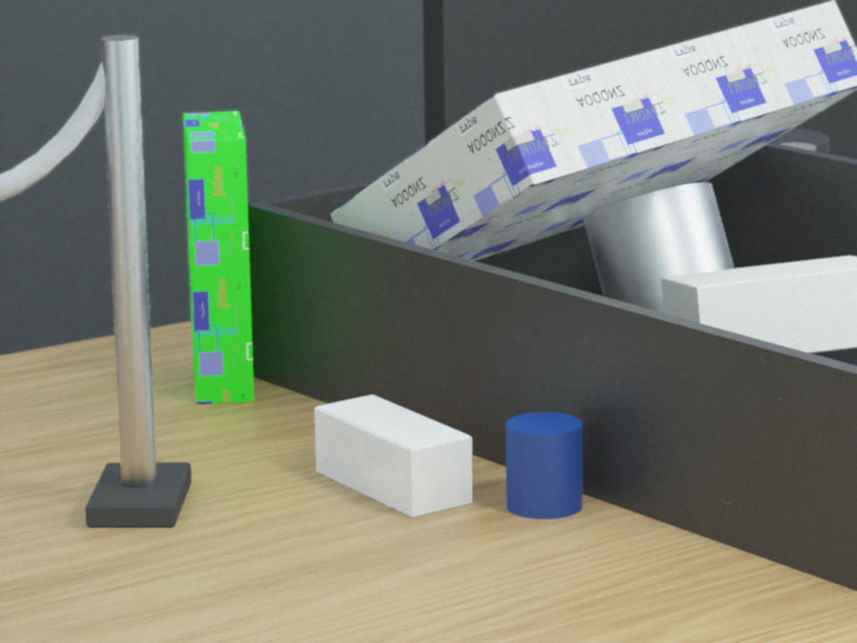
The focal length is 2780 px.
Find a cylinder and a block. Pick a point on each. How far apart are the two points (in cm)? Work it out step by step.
Cylinder: pixel (544, 465), depth ≈ 159.4 cm
Block: pixel (394, 455), depth ≈ 161.2 cm
Offset in the image plane ≈ 8.6 cm
Depth offset = 161.2 - 159.4 = 1.8 cm
Distance = sqrt(offset in the image plane^2 + depth offset^2) = sqrt(8.6^2 + 1.8^2) = 8.8 cm
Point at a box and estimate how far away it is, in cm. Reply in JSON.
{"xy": [609, 136], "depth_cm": 171.3}
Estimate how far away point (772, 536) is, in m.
1.53
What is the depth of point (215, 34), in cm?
511.2
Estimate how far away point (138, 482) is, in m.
1.62
